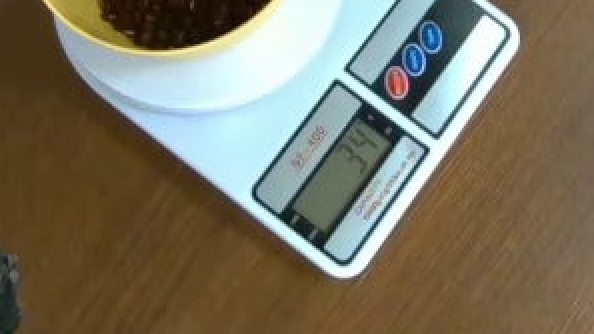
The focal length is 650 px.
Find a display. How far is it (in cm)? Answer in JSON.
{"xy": [359, 151], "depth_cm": 30.7}
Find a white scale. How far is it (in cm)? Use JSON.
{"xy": [315, 119], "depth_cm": 30.8}
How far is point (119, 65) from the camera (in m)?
0.299
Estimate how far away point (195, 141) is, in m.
0.304
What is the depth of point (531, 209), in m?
0.316
